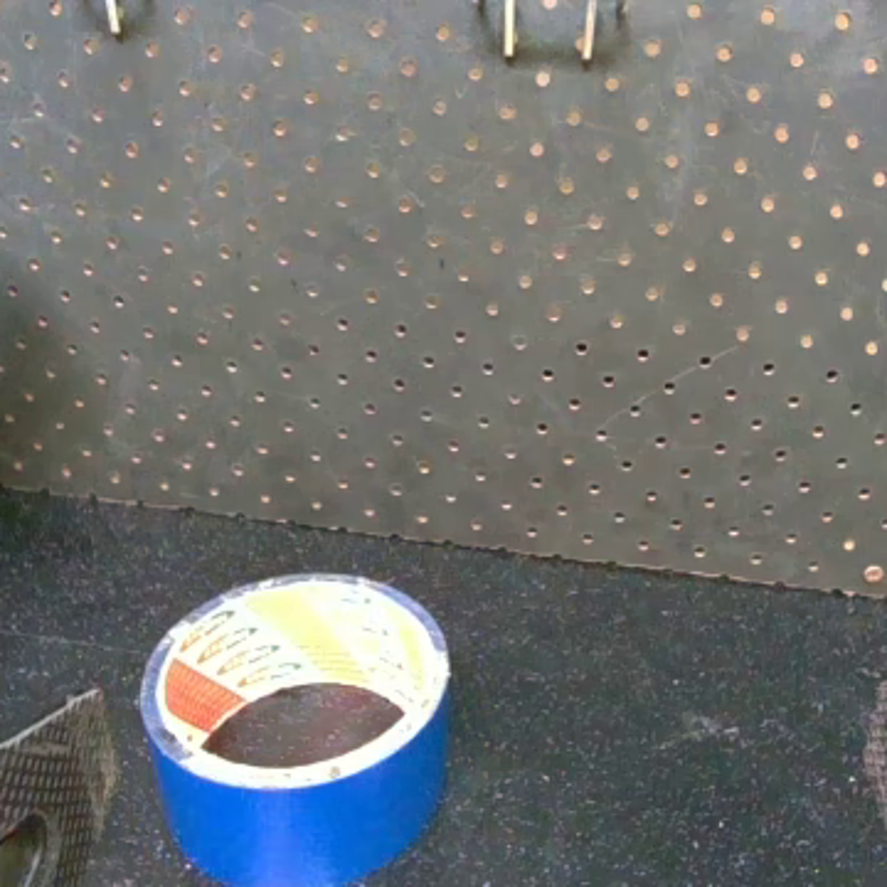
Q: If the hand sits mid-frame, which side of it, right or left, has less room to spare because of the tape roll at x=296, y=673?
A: left
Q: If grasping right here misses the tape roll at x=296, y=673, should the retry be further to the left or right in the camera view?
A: left
